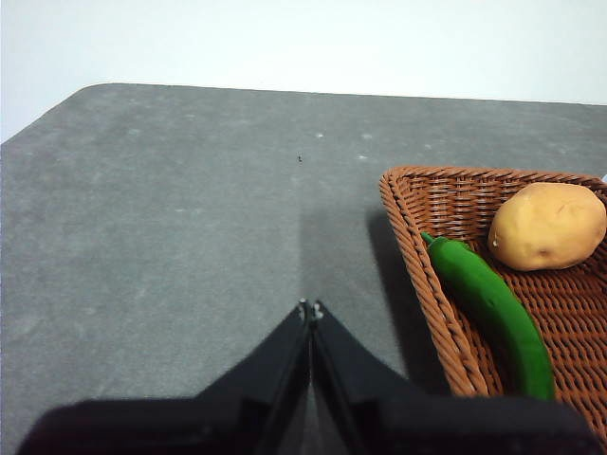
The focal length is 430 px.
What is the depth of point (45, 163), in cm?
45.5
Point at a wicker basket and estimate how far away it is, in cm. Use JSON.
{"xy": [417, 246], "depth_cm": 26.5}
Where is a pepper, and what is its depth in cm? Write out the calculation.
Location: (493, 307)
Edges: (476, 324), (516, 297)
Size in pixels = sqrt((516 - 476)**2 + (324 - 297)**2) = 48 px
Actual size ~ 2.9 cm
Distance from the camera = focal length * actual size / size in pixels = 430 * 2.9 / 48 = 26.0 cm
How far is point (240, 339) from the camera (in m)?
0.27
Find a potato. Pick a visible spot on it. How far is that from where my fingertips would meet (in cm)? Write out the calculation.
Where the fingertips would meet: pixel (310, 314), depth ~ 13.3 cm
Potato: pixel (547, 227), depth ~ 29.4 cm
Ahead = object depth - fingertip depth = 29.4 - 13.3 = 16.1 cm
Right of the fingertips ~ 16.1 cm
Down from the fingertips ~ -2.8 cm
Total distance = sqrt(ahead**2 + right**2 + down**2) = sqrt(16.1**2 + 16.1**2 + (-2.8)**2) = 22.9 cm
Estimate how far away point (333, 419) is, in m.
0.09
